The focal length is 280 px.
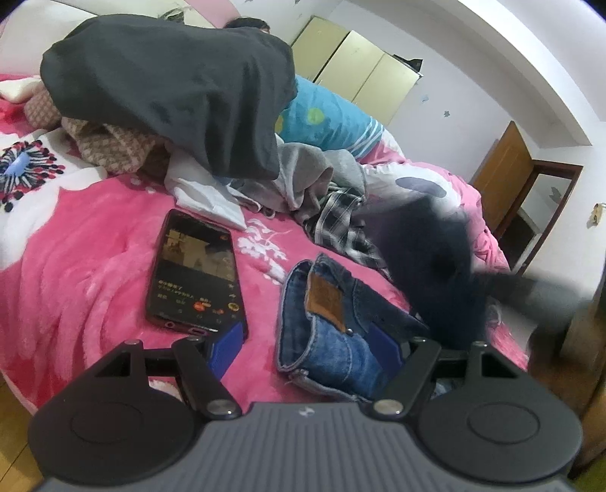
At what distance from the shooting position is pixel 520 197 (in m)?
2.425

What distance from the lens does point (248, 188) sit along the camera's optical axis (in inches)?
17.54

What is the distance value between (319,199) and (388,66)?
2.125 meters

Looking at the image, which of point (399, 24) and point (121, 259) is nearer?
point (121, 259)

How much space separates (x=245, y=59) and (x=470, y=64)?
3.067 metres

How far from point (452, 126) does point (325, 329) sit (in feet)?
9.747

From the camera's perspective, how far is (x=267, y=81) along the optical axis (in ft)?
1.148

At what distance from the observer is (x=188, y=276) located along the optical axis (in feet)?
0.675

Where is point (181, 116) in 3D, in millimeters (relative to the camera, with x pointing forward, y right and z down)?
(259, -134, -156)

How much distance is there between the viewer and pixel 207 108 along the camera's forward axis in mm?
285

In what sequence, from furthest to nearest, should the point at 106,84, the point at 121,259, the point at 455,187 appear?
the point at 455,187
the point at 106,84
the point at 121,259

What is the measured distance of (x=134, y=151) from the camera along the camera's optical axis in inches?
10.56

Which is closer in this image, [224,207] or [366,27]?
[224,207]

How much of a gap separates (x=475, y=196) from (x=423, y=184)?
525mm

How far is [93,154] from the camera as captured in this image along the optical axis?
0.826 ft

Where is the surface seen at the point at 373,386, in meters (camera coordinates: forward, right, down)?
(0.179, 0.048, 0.090)

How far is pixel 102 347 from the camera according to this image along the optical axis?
0.138m

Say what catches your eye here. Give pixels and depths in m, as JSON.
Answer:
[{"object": "phone", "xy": [192, 273], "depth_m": 0.213}, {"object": "jeans", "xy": [333, 326], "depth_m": 0.206}, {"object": "pink blanket", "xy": [83, 265], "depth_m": 0.152}]
